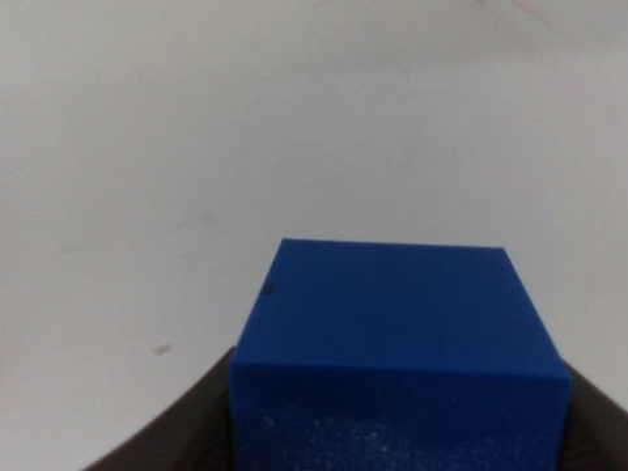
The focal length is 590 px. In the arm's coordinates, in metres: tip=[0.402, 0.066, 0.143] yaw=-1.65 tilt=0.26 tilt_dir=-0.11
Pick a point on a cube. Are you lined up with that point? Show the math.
Cube: at (397, 352)
Going straight down, the gripper lands at: (382, 398)
Offset right in the picture ≈ 0.002 m
Offset up in the picture ≈ 0.015 m
Picture right, in the arm's axes = (cos(yaw), sin(yaw)) = (cos(-1.65), sin(-1.65)) = (-0.079, -0.997)
Picture up, in the arm's axes = (-sin(yaw), cos(yaw)) = (0.997, -0.079)
Move = offset right × picture right + offset up × picture up = 0.002 × (-0.079, -0.997) + 0.015 × (0.997, -0.079) = (0.015, -0.003) m
Goal = tip + move = (0.402, 0.066) + (0.015, -0.003) = (0.417, 0.063) m
Distance to move = √(0.015² + (-0.003)²) = 0.015 m
Lined up (within 0.02 m)? 0.015 < 0.02, so yes
